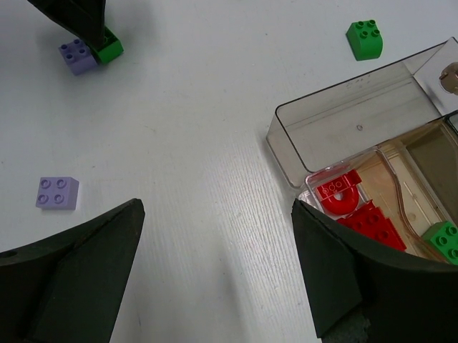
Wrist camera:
Which horizontal direction in the frame leads the small green brick at x=363, y=33 to the lilac lego at x=58, y=192?
Left
Is the gripper's fingertip position past the small green brick at x=363, y=33 after moving 100 millimeters forward?
No
For moving the small green brick at x=363, y=33 to the lilac lego at x=58, y=192, state the direction in the image: up or down.
Down
